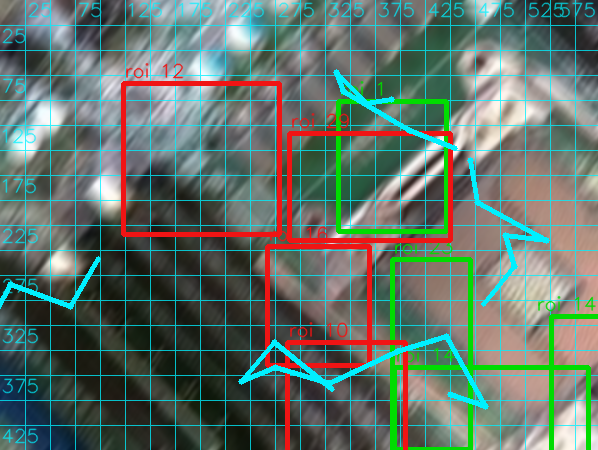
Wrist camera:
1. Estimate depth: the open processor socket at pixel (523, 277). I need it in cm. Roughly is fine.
From where the picture was taken, the open processor socket at pixel (523, 277) is about 21 cm away.
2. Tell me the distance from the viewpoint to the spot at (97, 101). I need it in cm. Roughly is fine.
As far as I can tell, the spot at (97, 101) is 21 cm from the camera.
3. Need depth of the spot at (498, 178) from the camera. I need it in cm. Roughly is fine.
The spot at (498, 178) lies at roughly 21 cm from the camera.
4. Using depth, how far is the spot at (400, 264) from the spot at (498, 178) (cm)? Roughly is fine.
The spot at (498, 178) lies at a distance from the spot at (400, 264) of about 3 cm.
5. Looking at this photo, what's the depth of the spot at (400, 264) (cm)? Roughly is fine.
In camera coordinates, the spot at (400, 264) has a depth of 21 cm.
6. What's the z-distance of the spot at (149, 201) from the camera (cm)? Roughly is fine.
The spot at (149, 201) appears at a camera distance of 21 cm.
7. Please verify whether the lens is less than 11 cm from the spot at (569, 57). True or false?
false
